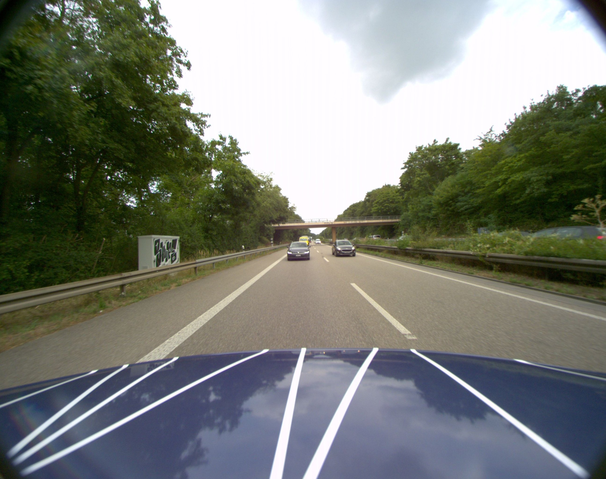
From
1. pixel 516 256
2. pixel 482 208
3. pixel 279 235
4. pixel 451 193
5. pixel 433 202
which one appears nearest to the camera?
pixel 516 256

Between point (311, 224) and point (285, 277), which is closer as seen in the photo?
point (285, 277)

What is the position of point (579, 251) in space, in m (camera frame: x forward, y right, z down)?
(5.26, 6.80, 0.23)

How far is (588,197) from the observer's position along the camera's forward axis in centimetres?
2130

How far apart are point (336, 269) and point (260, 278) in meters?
4.13

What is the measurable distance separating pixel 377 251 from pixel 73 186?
2048 centimetres

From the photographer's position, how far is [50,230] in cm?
691

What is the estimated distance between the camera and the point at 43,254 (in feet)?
21.4

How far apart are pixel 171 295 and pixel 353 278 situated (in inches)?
261

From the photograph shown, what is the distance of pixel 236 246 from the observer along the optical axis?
24.6m

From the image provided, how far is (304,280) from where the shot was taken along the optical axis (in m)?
8.87

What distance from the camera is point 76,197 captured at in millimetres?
9191

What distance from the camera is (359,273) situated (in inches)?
383

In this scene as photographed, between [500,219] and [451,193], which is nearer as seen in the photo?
[500,219]

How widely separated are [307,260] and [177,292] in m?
9.98

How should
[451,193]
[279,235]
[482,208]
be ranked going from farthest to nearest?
[279,235]
[451,193]
[482,208]

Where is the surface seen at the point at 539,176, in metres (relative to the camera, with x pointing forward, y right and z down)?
(18.91, 20.94, -5.78)

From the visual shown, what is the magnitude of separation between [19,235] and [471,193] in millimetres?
41491

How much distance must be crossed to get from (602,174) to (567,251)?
1962cm

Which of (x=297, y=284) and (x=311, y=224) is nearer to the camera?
(x=297, y=284)

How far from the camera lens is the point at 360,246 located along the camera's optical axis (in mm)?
28191

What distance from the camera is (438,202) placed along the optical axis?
1382 inches

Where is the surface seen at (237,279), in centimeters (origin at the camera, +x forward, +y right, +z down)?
(941, -297, 168)
